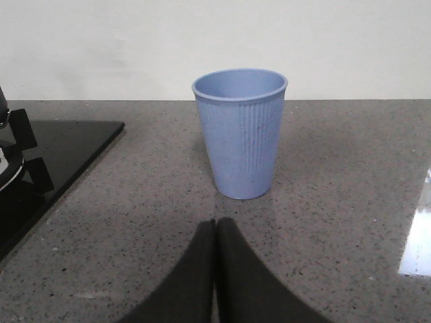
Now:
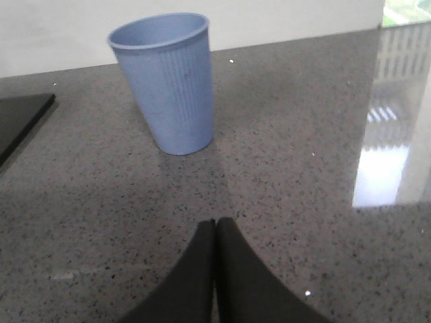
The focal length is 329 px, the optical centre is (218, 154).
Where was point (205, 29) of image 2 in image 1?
[284, 89]
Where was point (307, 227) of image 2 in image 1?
[367, 299]
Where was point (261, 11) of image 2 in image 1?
[326, 68]
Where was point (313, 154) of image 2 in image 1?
[374, 219]
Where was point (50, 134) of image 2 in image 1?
[117, 161]
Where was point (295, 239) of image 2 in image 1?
[354, 309]
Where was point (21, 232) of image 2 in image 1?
[85, 252]
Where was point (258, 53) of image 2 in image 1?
[319, 108]
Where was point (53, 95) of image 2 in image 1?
[123, 124]
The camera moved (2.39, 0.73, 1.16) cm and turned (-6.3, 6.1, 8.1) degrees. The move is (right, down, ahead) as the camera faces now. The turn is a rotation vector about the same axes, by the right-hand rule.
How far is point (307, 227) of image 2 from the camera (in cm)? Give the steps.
In image 1: (367, 299)
Lens distortion: small
Corrected for the turn = (367, 299) rotated by (6.3, -6.1, -8.1) degrees = (337, 235)
Disparity in x = 337 - 307 = 30 px
Pixels from centre = 337 - 218 = 119 px
Depth = (focal length * move right - pixels from centre * move ahead) / disparity = (329 * 2.39 - 119 * 1.16) / 30 = (786.31 - 138.04) / 30 = 648.27 / 30 = 21.6 cm
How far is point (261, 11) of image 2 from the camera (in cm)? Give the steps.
In image 1: (326, 68)
Lens distortion: small
Corrected for the turn = (326, 68) rotated by (6.3, -6.1, -8.1) degrees = (276, 19)
Disparity in x = 276 - 261 = 15 px
Pixels from centre = 276 - 218 = 58 px
Depth = (focal length * move right - pixels from centre * move ahead) / disparity = (329 * 2.39 - 58 * 1.16) / 15 = (786.31 - 67.28) / 15 = 719.03 / 15 = 47.9 cm
